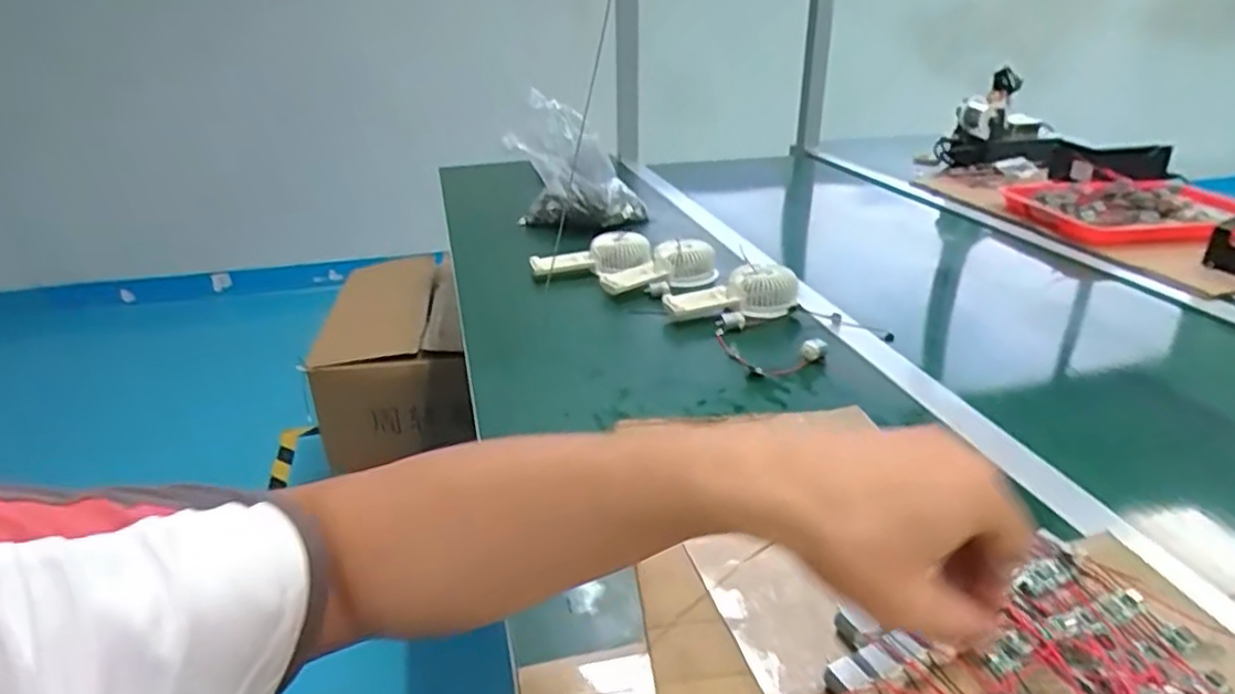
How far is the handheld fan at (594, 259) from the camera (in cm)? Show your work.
Endpoints: (530, 267), (650, 244)
True size ≈ 16.6 cm
Size in pixels = sqrt((650 - 530)^2 + (267 - 244)^2) = 122 px
Focal length ≈ 710 px
Distance from the camera = focal length * true size / size in pixels = 710 * 16.6 / 122 = 96.6 cm
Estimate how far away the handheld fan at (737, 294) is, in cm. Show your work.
Endpoints: (662, 297), (798, 293)
True size ≈ 16.0 cm
Size in pixels = sqrt((798 - 662)^2 + (297 - 293)^2) = 136 px
Distance from the camera = focal length * true size / size in pixels = 710 * 16.0 / 136 = 83.5 cm
